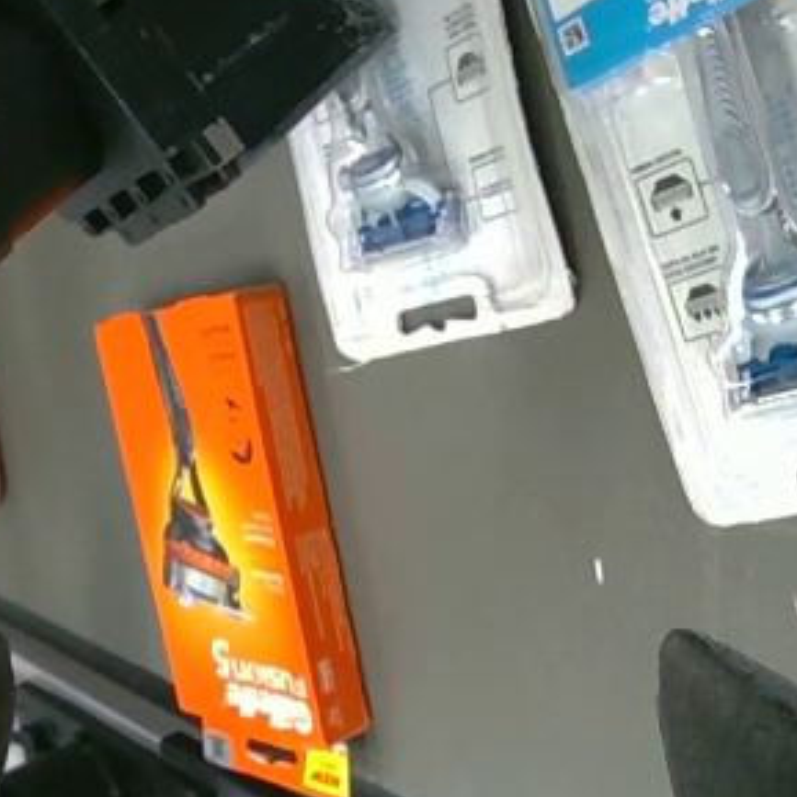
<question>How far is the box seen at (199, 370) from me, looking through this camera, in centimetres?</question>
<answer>40.8 cm.</answer>
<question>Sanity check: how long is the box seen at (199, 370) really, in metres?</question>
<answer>0.202 m.</answer>
